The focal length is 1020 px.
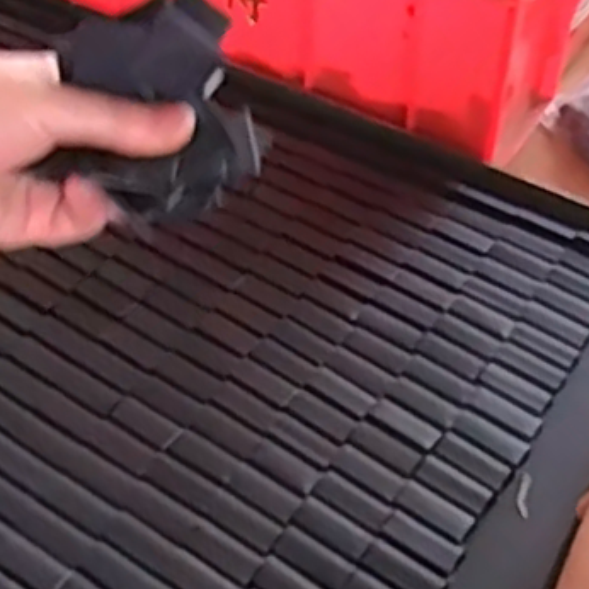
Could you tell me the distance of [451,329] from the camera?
0.49m

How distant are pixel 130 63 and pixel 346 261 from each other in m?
0.19

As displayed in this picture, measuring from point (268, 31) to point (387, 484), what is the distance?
0.29 m

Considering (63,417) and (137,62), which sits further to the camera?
(63,417)

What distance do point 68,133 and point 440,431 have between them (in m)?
0.21

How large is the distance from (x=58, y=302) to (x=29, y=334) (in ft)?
0.07

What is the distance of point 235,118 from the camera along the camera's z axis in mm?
399

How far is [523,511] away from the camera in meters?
0.45

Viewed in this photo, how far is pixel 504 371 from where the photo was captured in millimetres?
479

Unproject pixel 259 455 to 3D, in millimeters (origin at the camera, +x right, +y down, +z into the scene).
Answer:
(-15, 68, 450)

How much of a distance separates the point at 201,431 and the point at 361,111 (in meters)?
0.23

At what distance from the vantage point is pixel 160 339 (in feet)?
1.62

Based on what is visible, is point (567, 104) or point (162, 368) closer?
point (162, 368)

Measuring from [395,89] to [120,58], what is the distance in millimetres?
244

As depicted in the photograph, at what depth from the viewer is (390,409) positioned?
1.532ft

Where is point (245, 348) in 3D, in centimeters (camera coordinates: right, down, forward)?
(-2.3, 2.4, 48.9)

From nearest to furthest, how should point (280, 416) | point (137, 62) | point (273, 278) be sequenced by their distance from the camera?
1. point (137, 62)
2. point (280, 416)
3. point (273, 278)

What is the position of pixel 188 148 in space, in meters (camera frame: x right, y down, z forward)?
(-0.040, -0.055, 0.385)

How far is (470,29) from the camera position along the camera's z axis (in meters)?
0.52

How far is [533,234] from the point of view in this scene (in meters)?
0.54

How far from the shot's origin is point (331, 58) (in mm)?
595

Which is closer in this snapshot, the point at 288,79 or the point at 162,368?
the point at 162,368

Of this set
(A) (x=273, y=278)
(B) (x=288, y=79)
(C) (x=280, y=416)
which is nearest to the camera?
(C) (x=280, y=416)
